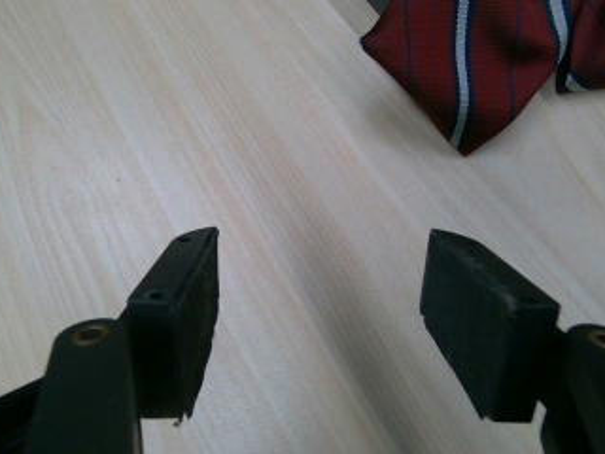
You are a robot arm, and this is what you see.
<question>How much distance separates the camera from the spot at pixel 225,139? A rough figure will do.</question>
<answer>That's 18 cm.</answer>
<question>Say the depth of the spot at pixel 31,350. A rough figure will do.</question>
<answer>It's 17 cm away.</answer>
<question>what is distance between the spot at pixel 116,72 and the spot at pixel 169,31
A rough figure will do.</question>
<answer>It comes to 3 cm.</answer>
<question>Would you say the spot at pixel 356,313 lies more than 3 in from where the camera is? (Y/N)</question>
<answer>Y</answer>
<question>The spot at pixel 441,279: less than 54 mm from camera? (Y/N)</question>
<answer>N</answer>
